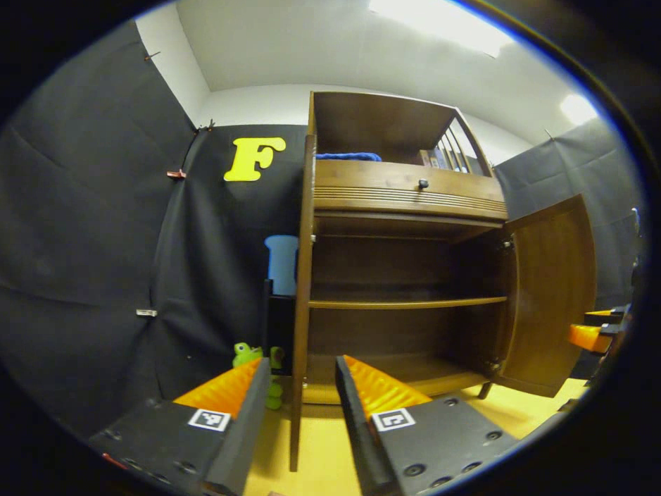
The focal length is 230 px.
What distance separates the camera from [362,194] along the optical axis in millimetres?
519

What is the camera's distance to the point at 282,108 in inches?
56.22

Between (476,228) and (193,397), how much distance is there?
714 millimetres

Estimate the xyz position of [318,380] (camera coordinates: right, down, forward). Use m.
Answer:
(-0.024, 0.478, 0.602)

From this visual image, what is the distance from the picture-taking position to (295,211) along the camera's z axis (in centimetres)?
97.9

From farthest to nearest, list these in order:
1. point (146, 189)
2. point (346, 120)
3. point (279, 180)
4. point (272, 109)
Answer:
point (272, 109), point (279, 180), point (346, 120), point (146, 189)

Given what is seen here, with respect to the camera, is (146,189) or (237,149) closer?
(146,189)

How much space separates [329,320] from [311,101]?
3.079ft

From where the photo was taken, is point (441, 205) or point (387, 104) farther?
point (387, 104)

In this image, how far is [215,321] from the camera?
83.7 centimetres

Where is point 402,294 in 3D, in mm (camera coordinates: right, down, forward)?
(287, 206, 839)

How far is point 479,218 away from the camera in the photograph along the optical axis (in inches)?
20.23

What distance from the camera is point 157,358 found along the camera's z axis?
0.659 metres

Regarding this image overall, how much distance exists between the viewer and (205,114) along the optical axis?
142.6cm

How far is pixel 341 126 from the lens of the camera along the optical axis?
0.842m

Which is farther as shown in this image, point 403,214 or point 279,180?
point 279,180

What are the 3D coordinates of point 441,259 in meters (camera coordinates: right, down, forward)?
(0.458, 0.051, 0.850)

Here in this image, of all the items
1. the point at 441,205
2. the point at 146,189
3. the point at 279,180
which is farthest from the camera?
the point at 279,180

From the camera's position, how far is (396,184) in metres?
0.528

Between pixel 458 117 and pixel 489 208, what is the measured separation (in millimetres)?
489

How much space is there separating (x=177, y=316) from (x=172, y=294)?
0.371ft

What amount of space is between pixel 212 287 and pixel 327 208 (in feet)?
2.219

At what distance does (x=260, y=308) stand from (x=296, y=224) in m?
0.443
